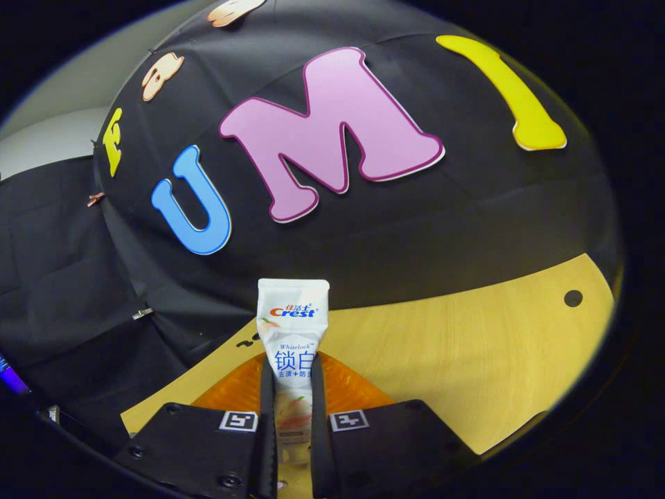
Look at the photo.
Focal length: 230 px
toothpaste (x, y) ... (x=294, y=326)
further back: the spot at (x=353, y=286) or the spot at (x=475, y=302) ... the spot at (x=353, y=286)
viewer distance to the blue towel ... no blue towel visible
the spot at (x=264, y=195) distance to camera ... 44.1 centimetres
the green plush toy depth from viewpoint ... not visible
